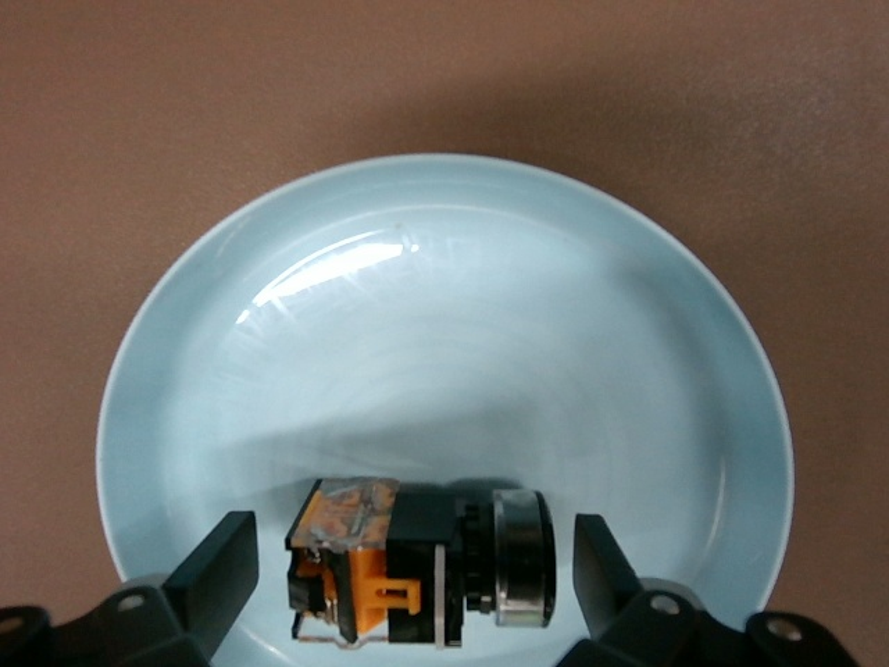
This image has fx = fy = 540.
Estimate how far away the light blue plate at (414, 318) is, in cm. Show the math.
True span ≈ 17.5 cm
Edge pixels: (102, 411), (784, 411)
Span in pixels = 784 - 102 = 682 px
Distance from the camera = focal length · true span / span in pixels = 540 · 17.5 / 682 = 13.9 cm
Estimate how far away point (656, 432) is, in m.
0.150
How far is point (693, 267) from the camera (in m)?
0.128
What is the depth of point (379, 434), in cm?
15.5
